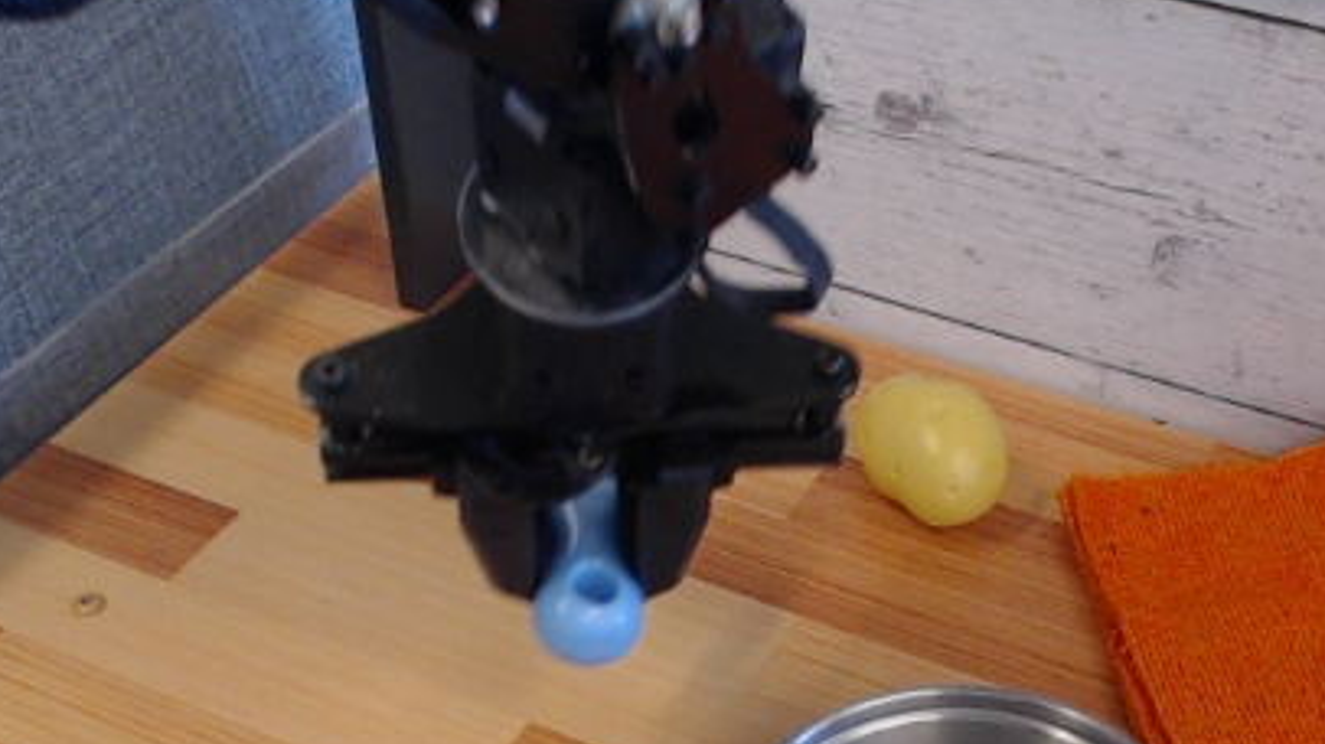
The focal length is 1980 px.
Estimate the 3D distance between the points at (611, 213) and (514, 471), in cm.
8.3
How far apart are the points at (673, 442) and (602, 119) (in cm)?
9.4
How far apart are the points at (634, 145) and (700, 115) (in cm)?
2.7
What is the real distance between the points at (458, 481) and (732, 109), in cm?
10.8
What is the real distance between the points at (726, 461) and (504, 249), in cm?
7.1
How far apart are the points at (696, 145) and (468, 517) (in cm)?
11.2
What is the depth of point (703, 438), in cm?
37.8
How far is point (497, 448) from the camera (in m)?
0.37
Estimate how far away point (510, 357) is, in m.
0.34
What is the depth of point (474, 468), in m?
0.37
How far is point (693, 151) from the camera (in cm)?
29.3
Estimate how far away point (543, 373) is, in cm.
34.6
